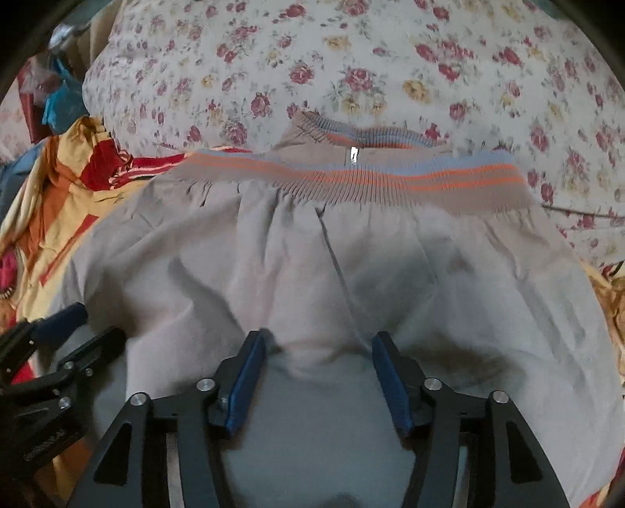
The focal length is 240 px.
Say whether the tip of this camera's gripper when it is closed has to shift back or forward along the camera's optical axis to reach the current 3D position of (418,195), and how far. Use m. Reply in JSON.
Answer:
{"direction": "forward", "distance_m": 0.032}

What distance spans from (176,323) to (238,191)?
106 millimetres

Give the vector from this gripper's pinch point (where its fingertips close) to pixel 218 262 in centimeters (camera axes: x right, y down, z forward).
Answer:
(-5.5, -4.5, 0.0)

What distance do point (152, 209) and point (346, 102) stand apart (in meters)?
0.203

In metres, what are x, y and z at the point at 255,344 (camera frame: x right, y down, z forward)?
(-0.026, 0.029, 0.100)

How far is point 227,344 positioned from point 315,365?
0.044 meters

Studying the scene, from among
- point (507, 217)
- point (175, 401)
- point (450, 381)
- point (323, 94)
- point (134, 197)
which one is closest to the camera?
point (175, 401)

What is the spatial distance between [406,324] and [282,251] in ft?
0.247

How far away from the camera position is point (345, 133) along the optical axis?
194 millimetres

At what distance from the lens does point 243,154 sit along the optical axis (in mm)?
206

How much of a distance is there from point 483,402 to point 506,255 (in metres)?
0.110

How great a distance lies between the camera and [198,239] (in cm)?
13.4

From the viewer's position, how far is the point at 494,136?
152 mm

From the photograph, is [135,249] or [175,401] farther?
[135,249]

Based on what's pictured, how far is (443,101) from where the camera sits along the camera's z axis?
0.156 m

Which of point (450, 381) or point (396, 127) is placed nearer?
point (450, 381)

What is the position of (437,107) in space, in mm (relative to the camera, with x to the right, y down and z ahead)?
(114, -157, 162)

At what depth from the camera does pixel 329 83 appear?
0.184 metres

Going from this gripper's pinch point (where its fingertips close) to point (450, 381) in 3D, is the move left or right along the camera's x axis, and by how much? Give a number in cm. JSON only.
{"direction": "right", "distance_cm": 6.7}

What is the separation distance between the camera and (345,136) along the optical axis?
19.4 cm

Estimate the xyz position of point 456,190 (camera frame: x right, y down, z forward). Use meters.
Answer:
(0.107, -0.065, 0.151)

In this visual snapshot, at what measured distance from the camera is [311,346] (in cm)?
11.0

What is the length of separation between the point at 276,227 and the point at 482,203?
0.149m

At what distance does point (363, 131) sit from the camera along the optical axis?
0.189 metres

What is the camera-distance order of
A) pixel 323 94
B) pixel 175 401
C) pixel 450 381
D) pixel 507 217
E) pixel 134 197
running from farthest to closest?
pixel 323 94
pixel 134 197
pixel 507 217
pixel 450 381
pixel 175 401

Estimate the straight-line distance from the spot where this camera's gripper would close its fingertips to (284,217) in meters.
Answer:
0.077

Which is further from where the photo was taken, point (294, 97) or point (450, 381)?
point (294, 97)
